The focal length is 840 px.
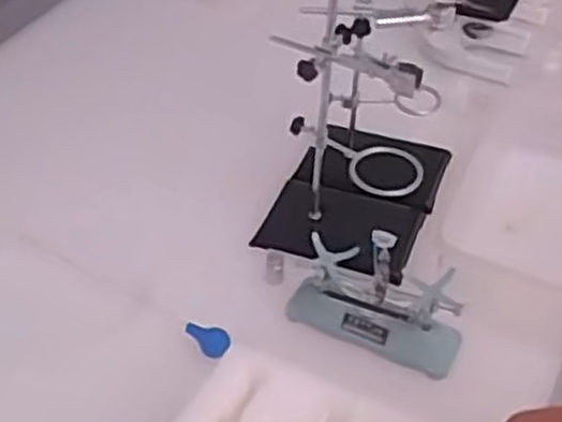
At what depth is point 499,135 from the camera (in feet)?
3.92

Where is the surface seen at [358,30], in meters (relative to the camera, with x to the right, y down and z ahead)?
(0.090, -0.208, 0.971)

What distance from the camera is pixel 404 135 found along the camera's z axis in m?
1.19

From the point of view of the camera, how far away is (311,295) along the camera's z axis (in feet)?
3.04

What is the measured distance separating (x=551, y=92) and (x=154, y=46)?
725mm

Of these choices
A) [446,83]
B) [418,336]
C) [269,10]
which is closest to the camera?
[418,336]

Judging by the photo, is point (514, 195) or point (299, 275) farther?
point (514, 195)

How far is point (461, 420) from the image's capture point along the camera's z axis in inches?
40.25

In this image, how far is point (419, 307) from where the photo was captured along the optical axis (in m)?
0.89

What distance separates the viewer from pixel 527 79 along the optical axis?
1290 millimetres

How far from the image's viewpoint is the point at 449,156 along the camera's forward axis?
1171mm

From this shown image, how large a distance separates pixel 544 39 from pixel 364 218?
0.46m

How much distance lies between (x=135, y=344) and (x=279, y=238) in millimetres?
224

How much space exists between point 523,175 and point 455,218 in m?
0.13

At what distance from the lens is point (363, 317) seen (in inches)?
36.41

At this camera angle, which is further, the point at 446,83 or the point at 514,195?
the point at 446,83

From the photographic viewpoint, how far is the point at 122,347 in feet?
3.09

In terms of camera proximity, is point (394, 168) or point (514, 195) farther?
point (514, 195)

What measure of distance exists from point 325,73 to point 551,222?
401 mm

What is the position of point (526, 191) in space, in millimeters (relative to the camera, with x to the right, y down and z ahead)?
(331, -26, 1139)

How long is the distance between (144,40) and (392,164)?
30.34 inches

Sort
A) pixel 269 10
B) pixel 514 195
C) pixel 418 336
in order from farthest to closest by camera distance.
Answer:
pixel 269 10, pixel 514 195, pixel 418 336

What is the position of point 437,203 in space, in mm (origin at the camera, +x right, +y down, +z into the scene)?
(205, -10, 1106)
